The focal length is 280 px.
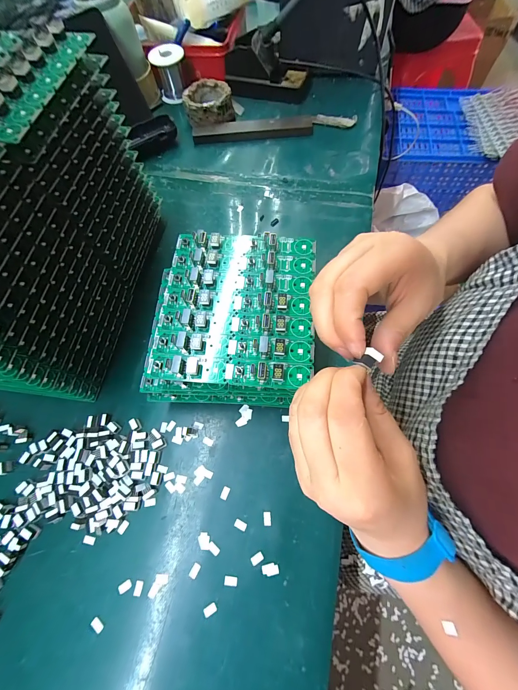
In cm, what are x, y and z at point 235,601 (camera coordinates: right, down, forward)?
(-2.1, 23.3, 25.1)

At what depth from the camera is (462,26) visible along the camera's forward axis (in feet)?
3.313

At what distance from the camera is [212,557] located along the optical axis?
0.870 feet

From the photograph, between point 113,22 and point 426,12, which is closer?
point 113,22

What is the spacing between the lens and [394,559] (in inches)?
6.51

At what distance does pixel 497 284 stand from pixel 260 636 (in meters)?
0.342

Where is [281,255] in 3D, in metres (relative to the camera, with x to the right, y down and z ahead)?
(0.022, -0.086, 0.267)

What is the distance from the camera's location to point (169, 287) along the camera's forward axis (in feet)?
0.860

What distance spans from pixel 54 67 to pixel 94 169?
0.251ft

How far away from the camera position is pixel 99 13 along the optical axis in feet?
1.358

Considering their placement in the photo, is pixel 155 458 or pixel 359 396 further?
pixel 155 458

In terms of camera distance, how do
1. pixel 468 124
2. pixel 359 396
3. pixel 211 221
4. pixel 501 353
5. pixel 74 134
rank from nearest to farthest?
pixel 359 396, pixel 501 353, pixel 74 134, pixel 211 221, pixel 468 124

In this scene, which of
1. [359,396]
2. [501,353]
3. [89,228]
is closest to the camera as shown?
[359,396]

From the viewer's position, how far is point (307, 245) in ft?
0.885

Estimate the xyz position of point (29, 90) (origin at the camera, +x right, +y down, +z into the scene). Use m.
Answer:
(-0.183, -0.203, 0.221)

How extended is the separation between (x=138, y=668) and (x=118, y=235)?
43.3 cm

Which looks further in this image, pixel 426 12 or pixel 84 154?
pixel 426 12

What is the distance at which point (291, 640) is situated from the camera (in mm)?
235

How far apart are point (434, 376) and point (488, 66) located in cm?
219.7

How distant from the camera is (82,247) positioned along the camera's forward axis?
29.1 cm

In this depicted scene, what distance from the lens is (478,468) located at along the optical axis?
166 mm

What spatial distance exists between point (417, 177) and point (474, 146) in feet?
0.528
